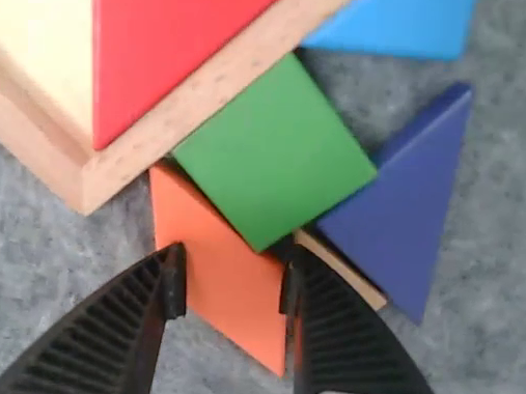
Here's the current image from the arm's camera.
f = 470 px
Prompt: Edge to edge, how wide is the green square?
A) 0.049 metres B) 0.035 metres
Response: B)

Prompt: Which is further into the scene, the dark blue triangle at pixel 403,218 or the light blue triangle at pixel 408,4?
A) the light blue triangle B) the dark blue triangle
Response: B)

